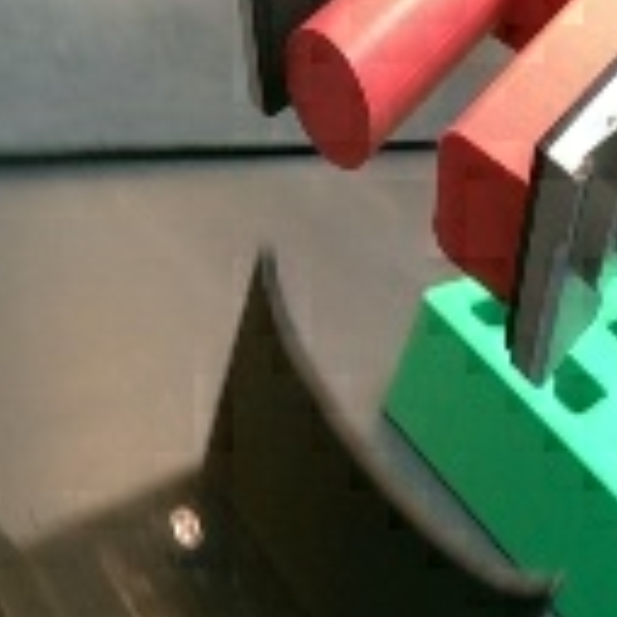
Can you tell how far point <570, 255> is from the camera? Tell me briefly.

118 millimetres, roughly.

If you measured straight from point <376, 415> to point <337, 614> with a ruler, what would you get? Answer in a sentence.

My estimate is 118 millimetres.

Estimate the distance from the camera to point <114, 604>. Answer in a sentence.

That's 226 millimetres.

